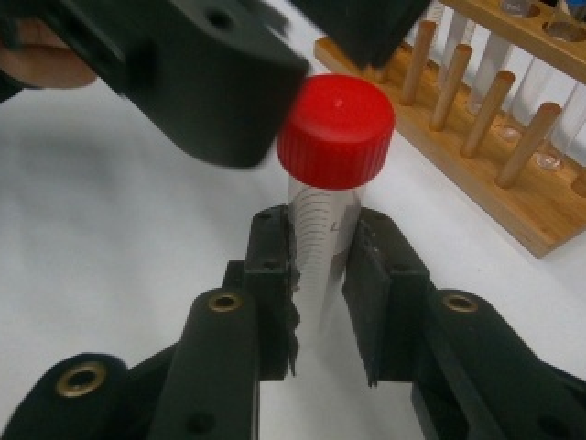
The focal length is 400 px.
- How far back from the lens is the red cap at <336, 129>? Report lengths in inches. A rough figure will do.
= 2
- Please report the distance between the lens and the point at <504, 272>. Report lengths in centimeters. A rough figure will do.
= 23
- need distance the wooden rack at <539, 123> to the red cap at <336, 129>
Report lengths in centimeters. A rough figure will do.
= 19
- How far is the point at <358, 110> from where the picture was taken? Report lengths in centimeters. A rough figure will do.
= 6
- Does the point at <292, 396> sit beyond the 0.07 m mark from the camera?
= yes
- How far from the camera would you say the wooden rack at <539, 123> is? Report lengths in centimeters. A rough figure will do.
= 20
